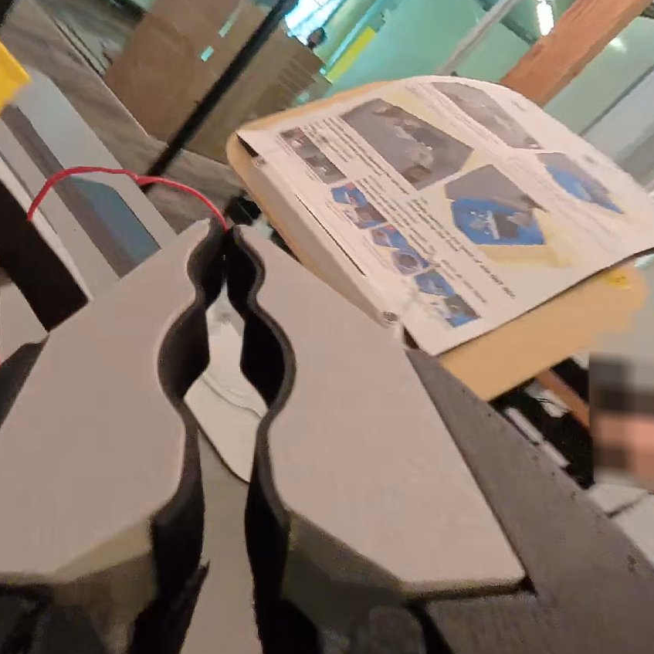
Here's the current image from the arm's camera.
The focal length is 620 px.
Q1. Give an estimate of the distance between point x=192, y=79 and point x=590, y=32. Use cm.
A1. ~195.6 centimetres

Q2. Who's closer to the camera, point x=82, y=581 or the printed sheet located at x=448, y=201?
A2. Point x=82, y=581

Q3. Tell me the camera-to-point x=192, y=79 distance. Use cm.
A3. ~335.6 centimetres

